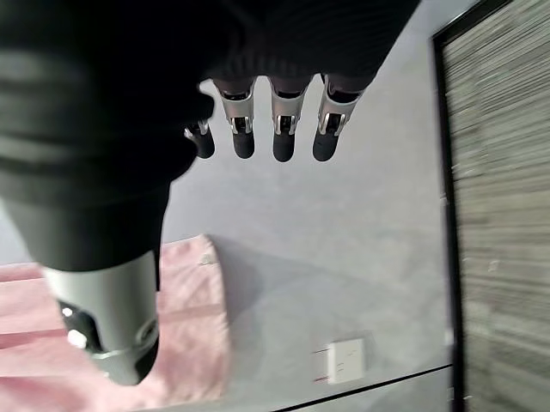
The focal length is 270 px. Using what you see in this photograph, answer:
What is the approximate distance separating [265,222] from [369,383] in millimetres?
433

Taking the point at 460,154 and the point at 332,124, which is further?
the point at 460,154

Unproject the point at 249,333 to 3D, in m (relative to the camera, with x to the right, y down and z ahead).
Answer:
(-0.024, 0.223, 0.524)

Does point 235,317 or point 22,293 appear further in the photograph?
point 235,317

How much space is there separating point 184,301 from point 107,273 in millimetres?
390

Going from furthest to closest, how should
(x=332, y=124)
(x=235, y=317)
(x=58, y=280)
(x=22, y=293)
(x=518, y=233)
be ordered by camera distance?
(x=518, y=233) > (x=235, y=317) > (x=22, y=293) > (x=332, y=124) > (x=58, y=280)

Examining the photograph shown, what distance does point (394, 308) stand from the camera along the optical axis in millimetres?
640

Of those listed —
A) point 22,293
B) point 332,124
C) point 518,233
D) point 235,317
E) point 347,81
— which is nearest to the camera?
point 347,81

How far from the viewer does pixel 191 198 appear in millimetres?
509

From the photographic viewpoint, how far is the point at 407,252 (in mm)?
658

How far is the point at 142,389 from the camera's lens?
0.398 metres

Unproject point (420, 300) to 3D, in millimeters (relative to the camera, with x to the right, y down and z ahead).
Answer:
(388, 202, 665)

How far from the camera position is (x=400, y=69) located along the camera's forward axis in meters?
0.680

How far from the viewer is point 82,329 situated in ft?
0.219

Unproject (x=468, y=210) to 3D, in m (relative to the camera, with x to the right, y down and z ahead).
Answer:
(0.530, -0.019, 0.697)

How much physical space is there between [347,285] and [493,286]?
36.1 centimetres

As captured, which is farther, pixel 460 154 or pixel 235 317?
pixel 460 154

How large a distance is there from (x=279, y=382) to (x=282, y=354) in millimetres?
54

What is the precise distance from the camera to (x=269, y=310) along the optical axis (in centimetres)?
53.9

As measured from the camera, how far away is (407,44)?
0.690 meters

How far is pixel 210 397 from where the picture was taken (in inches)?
17.38

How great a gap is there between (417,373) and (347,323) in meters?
0.240

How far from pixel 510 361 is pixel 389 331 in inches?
10.76
